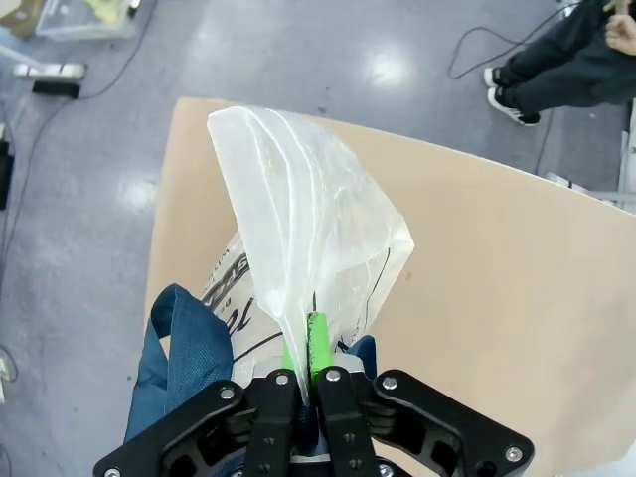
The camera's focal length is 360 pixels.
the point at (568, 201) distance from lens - 48.3 cm
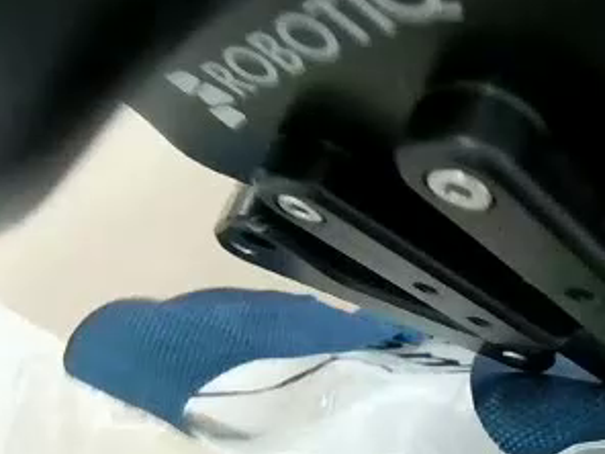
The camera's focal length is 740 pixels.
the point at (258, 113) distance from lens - 7.9 cm
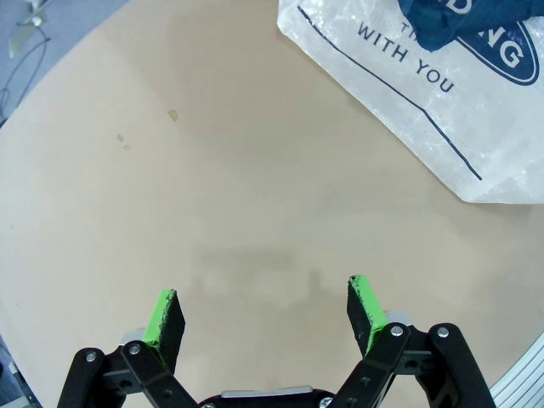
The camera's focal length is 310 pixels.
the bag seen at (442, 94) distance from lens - 18.4 cm
